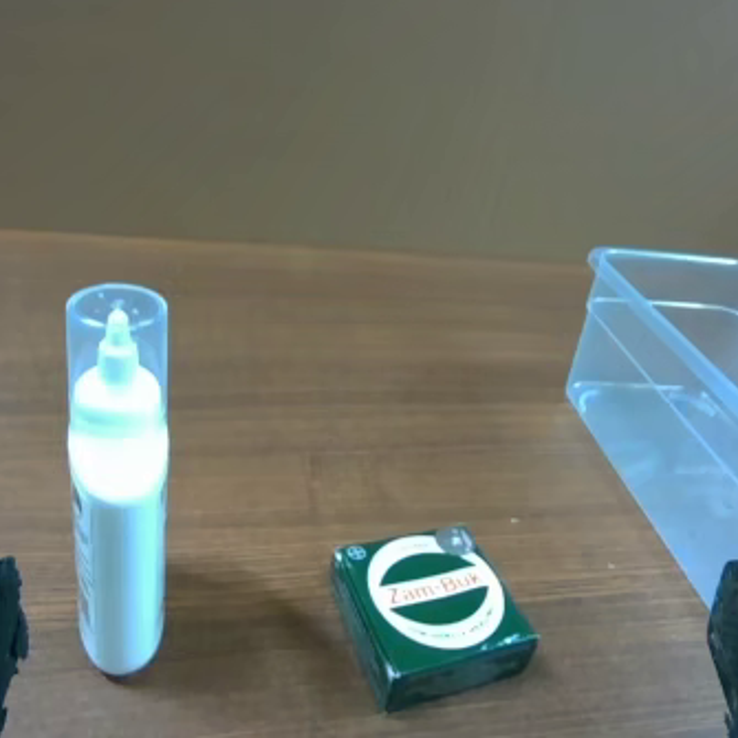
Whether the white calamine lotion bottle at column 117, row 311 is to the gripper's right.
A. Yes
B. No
B
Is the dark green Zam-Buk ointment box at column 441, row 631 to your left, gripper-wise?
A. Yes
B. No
B
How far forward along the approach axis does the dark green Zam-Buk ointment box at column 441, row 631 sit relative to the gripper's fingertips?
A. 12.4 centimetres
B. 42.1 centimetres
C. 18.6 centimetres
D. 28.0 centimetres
A
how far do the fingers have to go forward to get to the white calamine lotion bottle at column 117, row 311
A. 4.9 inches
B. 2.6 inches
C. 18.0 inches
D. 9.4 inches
A
